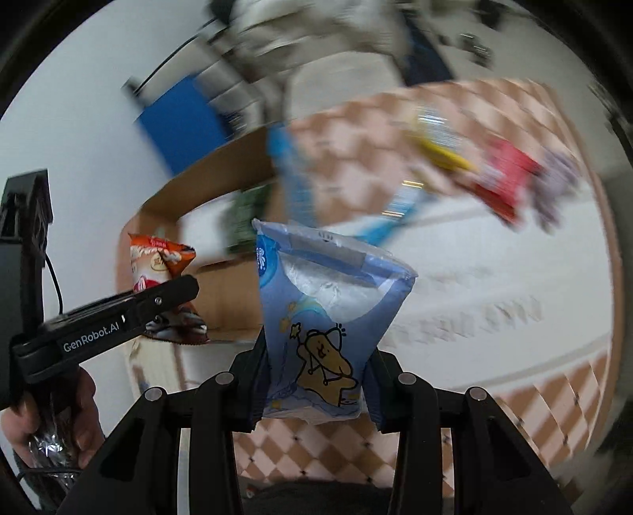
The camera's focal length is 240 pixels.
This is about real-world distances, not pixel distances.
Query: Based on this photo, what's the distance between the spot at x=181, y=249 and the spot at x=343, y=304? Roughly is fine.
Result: Straight line: 17 cm.
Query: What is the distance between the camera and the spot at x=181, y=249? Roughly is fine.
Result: It's about 19 cm away.
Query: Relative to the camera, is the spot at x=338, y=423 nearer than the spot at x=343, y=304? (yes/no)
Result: no
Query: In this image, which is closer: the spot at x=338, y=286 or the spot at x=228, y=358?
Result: Should be the spot at x=338, y=286.
